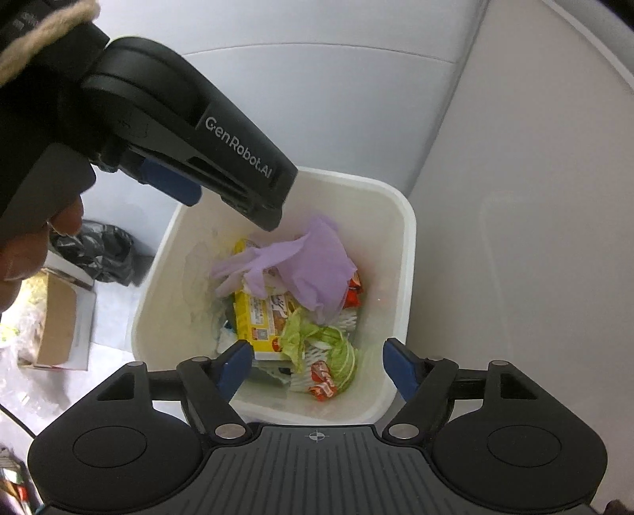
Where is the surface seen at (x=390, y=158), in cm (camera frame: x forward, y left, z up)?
(31.4, -8.4, 13.6)

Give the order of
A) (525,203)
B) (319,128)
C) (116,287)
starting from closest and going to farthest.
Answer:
1. (525,203)
2. (319,128)
3. (116,287)

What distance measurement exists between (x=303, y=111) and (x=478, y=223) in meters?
0.20

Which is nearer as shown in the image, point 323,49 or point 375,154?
point 323,49

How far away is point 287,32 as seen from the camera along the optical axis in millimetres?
175

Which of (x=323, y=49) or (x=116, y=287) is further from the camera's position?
(x=116, y=287)

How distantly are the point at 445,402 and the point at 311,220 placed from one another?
0.825ft

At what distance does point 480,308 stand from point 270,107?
0.882 ft

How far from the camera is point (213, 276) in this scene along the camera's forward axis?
27.6 cm

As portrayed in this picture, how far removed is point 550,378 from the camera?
0.397ft

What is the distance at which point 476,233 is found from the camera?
228 millimetres

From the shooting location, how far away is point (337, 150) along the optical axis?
310 millimetres

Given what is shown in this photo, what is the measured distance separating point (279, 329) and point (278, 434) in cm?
22.5

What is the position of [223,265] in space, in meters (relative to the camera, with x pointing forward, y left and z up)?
(0.291, 0.097, 0.010)

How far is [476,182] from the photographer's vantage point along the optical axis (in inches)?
8.80

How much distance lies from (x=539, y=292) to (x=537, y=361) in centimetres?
4.2

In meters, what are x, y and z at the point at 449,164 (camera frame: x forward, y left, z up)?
(0.271, -0.138, 0.116)

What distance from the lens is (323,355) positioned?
0.957 ft

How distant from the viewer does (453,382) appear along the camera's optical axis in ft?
0.26

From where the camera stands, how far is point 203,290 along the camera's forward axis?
0.26 metres

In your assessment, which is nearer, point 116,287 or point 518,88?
point 518,88

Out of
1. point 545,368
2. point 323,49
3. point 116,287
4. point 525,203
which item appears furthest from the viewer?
point 116,287

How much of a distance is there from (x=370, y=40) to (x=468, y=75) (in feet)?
0.30
